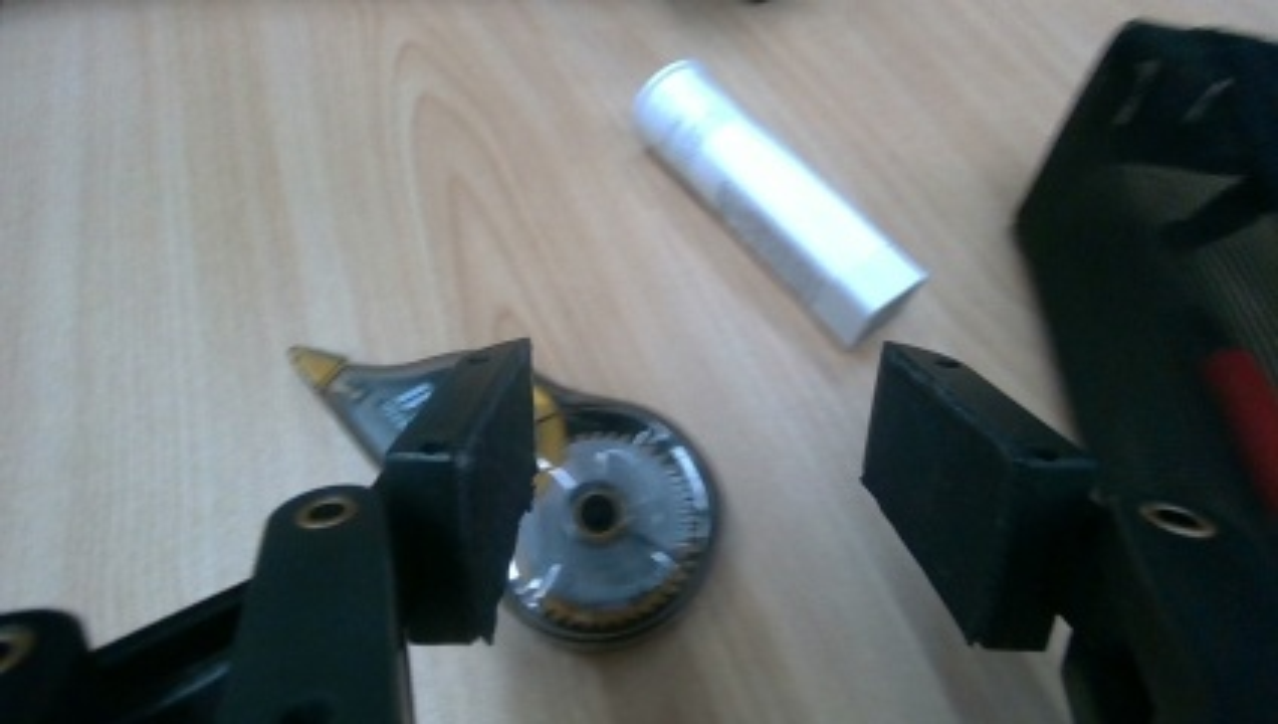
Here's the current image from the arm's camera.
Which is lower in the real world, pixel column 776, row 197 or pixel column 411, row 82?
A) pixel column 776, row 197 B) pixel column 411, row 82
B
